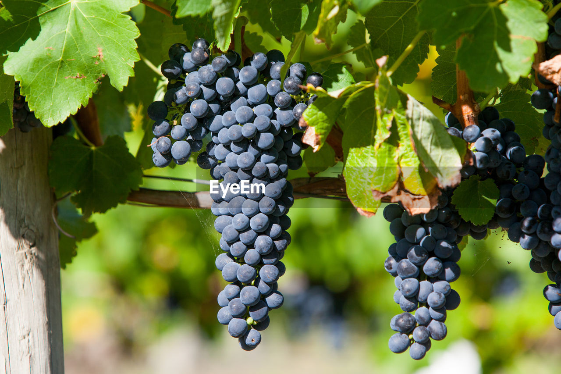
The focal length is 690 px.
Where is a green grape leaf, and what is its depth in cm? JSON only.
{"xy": [368, 152], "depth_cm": 46.3}
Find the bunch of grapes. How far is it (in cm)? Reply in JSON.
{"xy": [238, 158], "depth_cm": 48.3}
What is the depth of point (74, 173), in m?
0.605
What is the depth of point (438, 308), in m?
0.466
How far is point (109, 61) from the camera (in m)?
0.493
